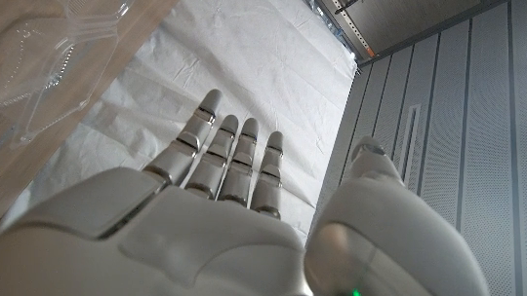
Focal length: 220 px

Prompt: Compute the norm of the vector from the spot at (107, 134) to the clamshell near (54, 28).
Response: 391 mm

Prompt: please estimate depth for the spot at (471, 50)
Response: 1572 mm

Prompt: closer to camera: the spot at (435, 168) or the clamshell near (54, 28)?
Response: the clamshell near (54, 28)

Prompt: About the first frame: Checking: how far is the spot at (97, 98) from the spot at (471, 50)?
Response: 2254 mm

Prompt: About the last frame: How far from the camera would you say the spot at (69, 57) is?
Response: 326 mm

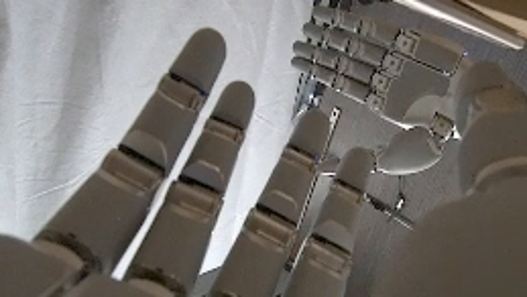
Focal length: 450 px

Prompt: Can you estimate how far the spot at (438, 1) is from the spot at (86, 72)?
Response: 678 mm

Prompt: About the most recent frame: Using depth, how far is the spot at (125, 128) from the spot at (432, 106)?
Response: 593 mm

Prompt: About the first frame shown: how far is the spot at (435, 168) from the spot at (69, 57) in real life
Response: 1740 mm

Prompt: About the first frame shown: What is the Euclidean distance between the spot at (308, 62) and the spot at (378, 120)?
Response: 1192 mm

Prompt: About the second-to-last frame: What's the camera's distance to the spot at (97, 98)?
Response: 570 mm

